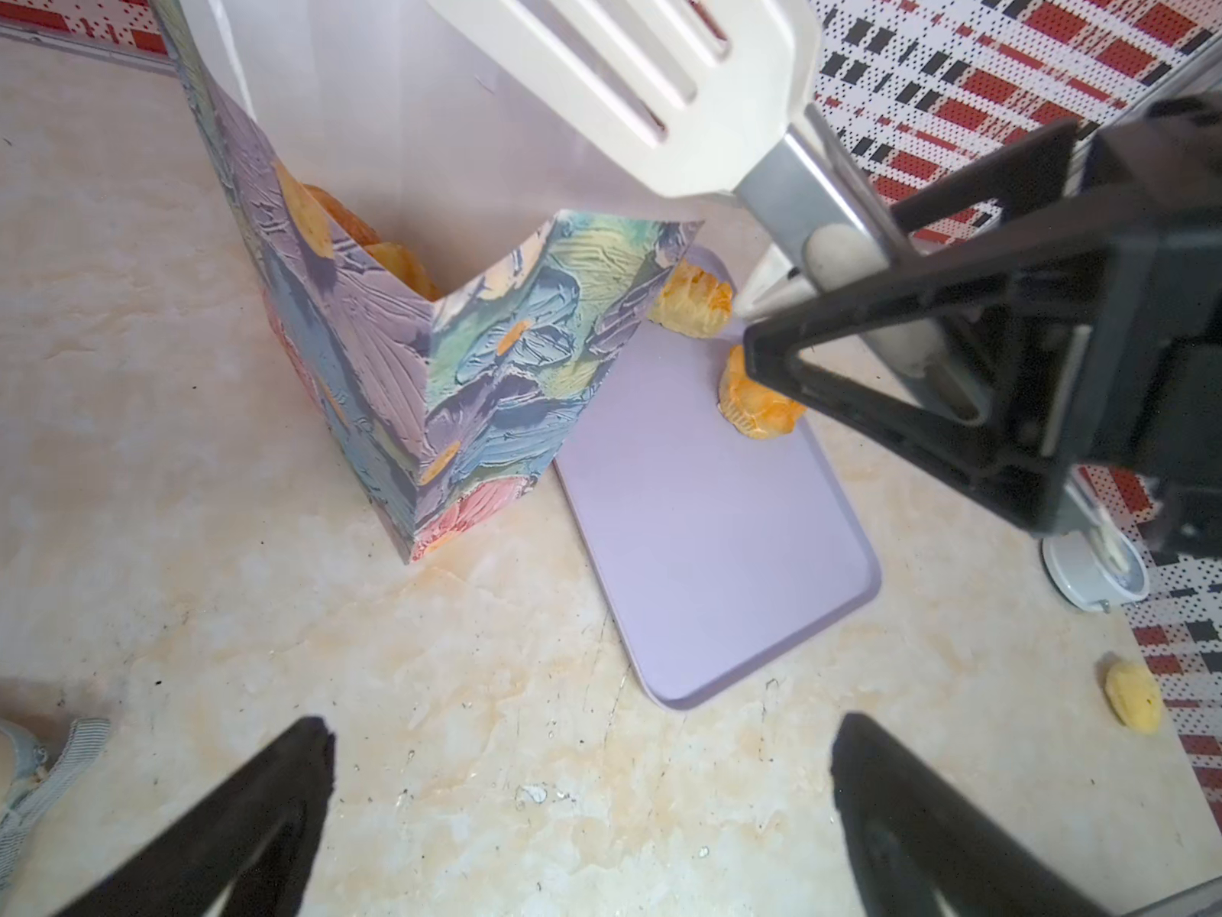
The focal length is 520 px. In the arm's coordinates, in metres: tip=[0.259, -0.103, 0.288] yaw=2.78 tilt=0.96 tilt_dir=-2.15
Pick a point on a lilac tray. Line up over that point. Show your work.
Lilac tray: at (721, 529)
Going straight down, the gripper lands at: (450, 737)
Error right in the image ≈ 0.214 m
Error up in the image ≈ 0.148 m
Image right, in the arm's axes = (cos(yaw), sin(yaw)) = (cos(2.78), sin(2.78)) = (-0.935, 0.354)
Image up, in the arm's axes = (-sin(yaw), cos(yaw)) = (-0.354, -0.935)
Move = error right × image right + error up × image up = 0.214 × (-0.935, 0.354) + 0.148 × (-0.354, -0.935) = (-0.252, -0.063) m
Target = tip + move = (0.259, -0.103) + (-0.252, -0.063) = (0.007, -0.166) m
Length of the move = √((-0.252)² + (-0.063)²) = 0.260 m
Lined up already (within 0.02 m)? 0.260 ≥ 0.02, so no
